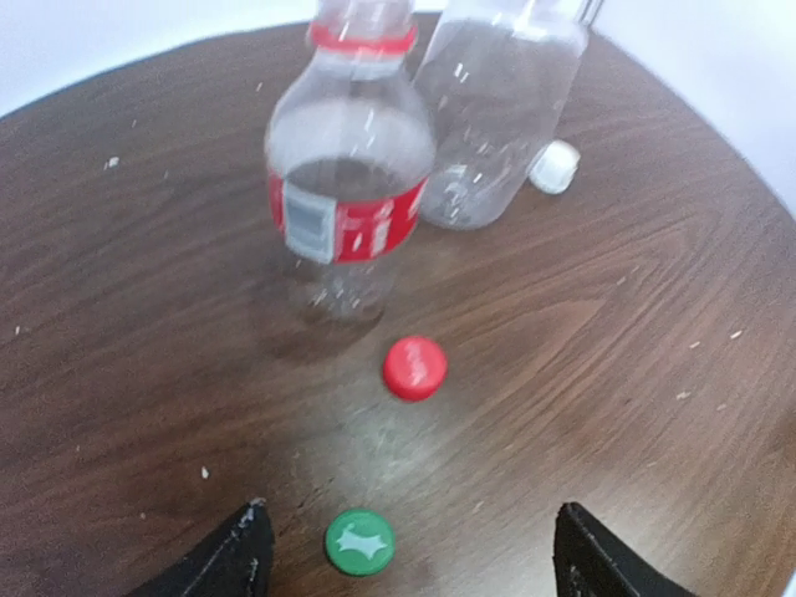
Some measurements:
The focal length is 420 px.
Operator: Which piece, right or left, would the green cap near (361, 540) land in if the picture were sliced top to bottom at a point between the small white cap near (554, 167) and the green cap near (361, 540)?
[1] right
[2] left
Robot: 2
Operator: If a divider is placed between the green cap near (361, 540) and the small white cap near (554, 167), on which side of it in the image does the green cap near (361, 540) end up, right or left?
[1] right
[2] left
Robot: 2
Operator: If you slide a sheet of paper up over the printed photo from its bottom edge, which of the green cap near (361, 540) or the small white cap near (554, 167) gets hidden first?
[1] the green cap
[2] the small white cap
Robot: 1
